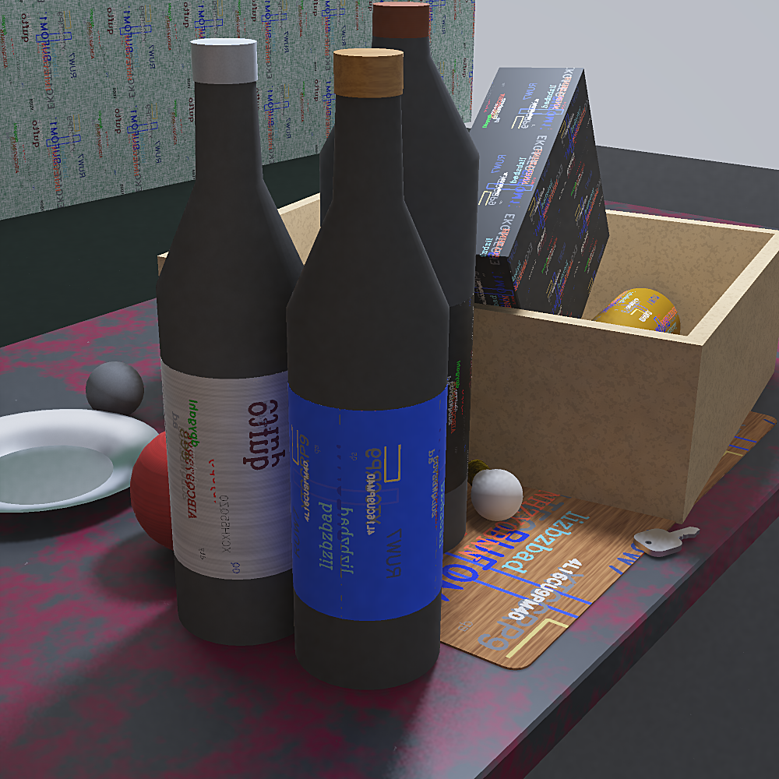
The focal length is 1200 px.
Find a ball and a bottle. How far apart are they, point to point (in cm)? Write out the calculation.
Ball: at (114, 388), depth ≈ 87.7 cm
Bottle: at (368, 407), depth ≈ 53.5 cm
Gap across the image ≈ 19.2 cm
Depth gap = 87.7 - 53.5 = 34.2 cm
Distance = √(gap across the image² + depth gap²) = √(19.2² + 34.2²) = 39.2 cm
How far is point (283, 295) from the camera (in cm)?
56.7
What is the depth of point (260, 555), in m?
0.609
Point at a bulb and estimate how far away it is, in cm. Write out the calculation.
Pixel: (494, 491)
Edge pixels: (471, 490), (522, 490)
Size in pixels = 522 - 471 = 51 px
Actual size ≈ 3.1 cm
Depth = focal length · actual size / size in pixels = 1200 · 3.1 / 51 = 72.9 cm
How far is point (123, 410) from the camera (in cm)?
88.6
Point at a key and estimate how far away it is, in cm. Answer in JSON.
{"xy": [663, 541], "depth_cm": 72.6}
